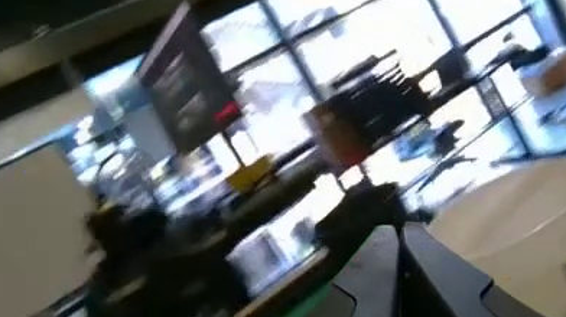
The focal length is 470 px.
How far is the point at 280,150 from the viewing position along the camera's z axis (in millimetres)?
3928

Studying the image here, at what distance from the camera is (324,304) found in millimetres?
66

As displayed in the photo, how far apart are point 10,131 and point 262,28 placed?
77.08 inches

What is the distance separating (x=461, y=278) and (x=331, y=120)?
2.619m

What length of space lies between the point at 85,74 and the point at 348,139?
2.101 m

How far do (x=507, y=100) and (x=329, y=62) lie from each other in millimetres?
1562

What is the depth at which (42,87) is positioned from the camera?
362.0cm

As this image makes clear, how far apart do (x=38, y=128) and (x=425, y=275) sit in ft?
12.836

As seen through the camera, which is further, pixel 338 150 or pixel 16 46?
pixel 16 46

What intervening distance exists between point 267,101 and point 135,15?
1.178 m

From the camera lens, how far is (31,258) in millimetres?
3095

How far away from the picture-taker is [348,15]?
4.136 metres

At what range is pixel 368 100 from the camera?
276.9cm

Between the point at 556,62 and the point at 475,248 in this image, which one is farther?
the point at 556,62

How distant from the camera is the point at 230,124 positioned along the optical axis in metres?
1.276

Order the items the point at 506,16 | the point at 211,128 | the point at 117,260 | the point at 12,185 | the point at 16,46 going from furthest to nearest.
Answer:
the point at 506,16, the point at 16,46, the point at 12,185, the point at 211,128, the point at 117,260

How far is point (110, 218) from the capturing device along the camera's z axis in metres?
0.659

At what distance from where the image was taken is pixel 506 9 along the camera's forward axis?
4.422m

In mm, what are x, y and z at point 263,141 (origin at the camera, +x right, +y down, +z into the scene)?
(-138, -133, 3905)

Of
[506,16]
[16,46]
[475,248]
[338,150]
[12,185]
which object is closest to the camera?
[475,248]

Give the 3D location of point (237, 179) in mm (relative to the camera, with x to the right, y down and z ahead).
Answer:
(-127, 63, 1436)

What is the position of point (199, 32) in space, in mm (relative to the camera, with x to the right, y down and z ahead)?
(-201, -317, 1231)
